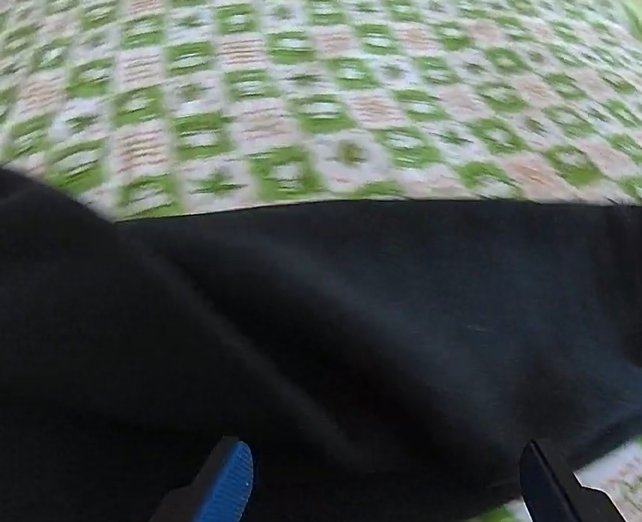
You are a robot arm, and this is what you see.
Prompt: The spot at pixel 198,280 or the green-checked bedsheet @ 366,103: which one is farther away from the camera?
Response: The green-checked bedsheet @ 366,103.

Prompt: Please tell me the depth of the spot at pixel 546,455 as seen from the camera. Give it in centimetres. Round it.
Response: ~8 centimetres.

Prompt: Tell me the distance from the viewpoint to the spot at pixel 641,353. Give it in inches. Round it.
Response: ~8 inches.

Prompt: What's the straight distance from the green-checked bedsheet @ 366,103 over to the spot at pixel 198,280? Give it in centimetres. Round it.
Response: ~22 centimetres.

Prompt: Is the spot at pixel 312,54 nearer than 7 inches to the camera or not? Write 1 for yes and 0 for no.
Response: 0

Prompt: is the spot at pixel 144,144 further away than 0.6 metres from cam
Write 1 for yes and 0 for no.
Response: 0

